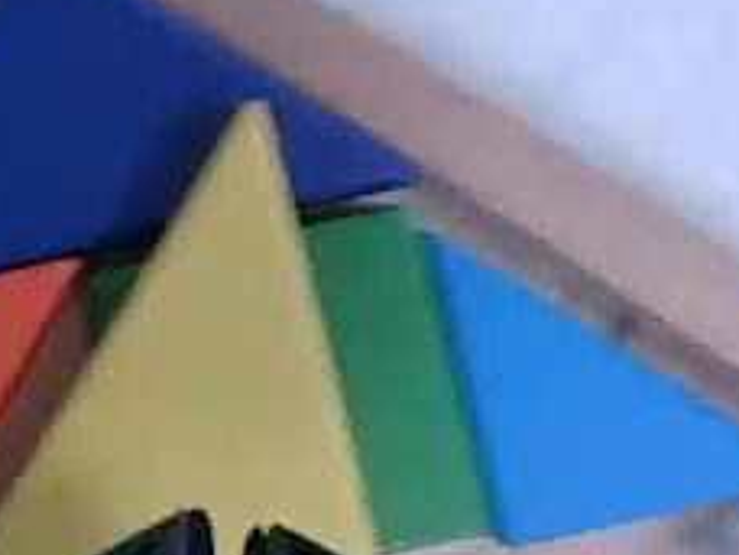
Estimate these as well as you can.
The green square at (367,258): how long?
Around 3.8 centimetres, longest side.
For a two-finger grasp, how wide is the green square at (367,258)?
Maybe 1.3 centimetres.
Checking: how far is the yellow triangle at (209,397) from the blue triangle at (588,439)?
I'd say 4.3 centimetres.
